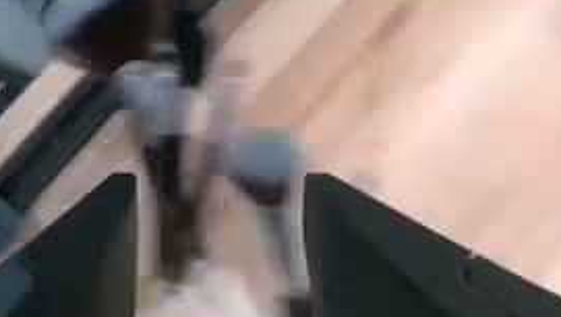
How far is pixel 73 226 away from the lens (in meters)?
0.08

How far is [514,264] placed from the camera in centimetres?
30.6

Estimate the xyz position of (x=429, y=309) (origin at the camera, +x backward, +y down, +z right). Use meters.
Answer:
(-0.070, 0.014, 0.014)

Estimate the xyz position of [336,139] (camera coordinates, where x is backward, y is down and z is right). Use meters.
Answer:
(-0.307, -0.009, 0.023)

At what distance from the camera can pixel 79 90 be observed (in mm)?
291

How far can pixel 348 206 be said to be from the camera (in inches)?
3.66

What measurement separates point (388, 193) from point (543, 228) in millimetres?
64

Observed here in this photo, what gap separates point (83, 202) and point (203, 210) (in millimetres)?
214

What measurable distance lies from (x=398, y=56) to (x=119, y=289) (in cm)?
24.5

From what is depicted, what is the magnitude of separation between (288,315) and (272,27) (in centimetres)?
12.8

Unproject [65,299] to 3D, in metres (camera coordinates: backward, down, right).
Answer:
(-0.065, 0.014, -0.021)

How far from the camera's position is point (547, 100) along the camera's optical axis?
30.9cm

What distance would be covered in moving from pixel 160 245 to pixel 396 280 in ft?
0.79

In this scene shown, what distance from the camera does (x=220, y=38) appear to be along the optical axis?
1.013ft

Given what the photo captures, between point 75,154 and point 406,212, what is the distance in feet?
0.49

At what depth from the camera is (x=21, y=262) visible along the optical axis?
0.07 m

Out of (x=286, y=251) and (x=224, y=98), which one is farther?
(x=224, y=98)

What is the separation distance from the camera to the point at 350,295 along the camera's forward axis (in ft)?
0.29

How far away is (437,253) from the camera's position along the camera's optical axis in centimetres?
8.0
